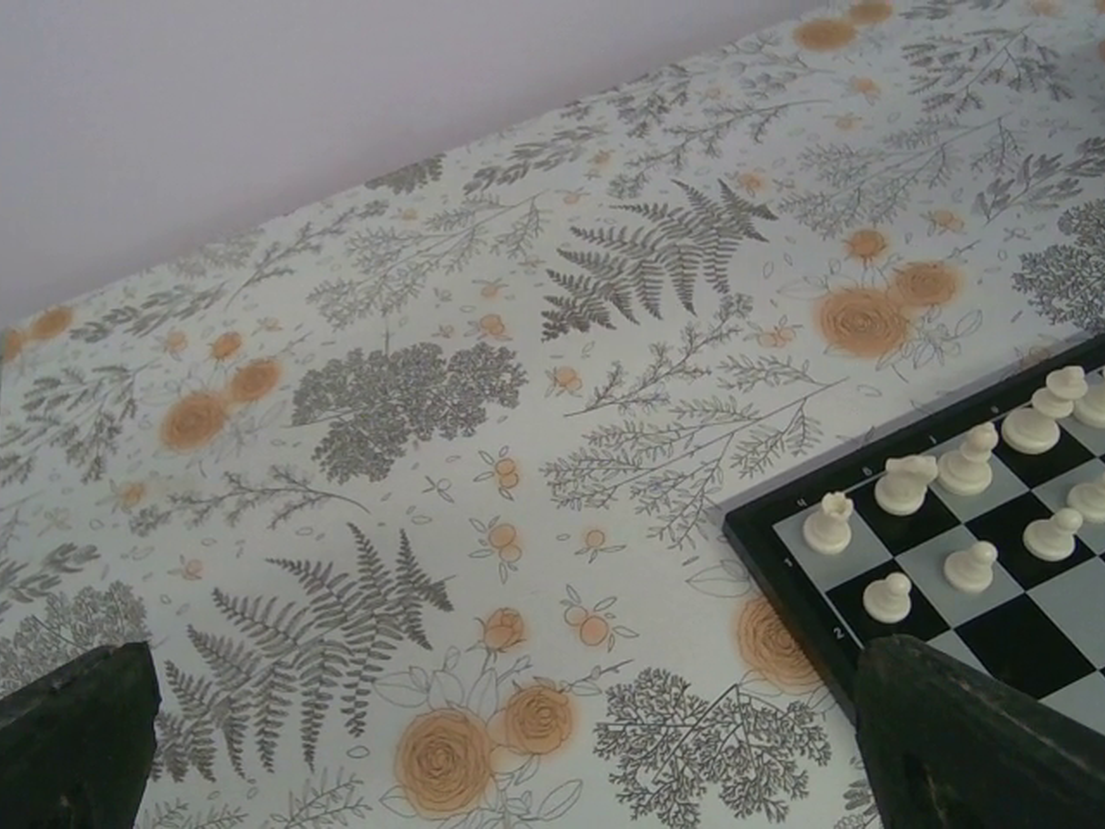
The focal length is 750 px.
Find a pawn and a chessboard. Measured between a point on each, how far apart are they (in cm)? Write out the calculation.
Pawn: at (1052, 531), depth: about 27.7 cm
Chessboard: at (1086, 626), depth: about 26.5 cm
Gap in the image plane: about 3.2 cm
Depth gap = 27.7 - 26.5 = 1.2 cm
Total distance = sqrt(gap in the image plane^2 + depth gap^2) = sqrt(3.2^2 + 1.2^2) = 3.4 cm
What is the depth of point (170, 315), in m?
0.479
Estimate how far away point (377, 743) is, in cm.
30.4
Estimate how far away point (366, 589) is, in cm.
34.5
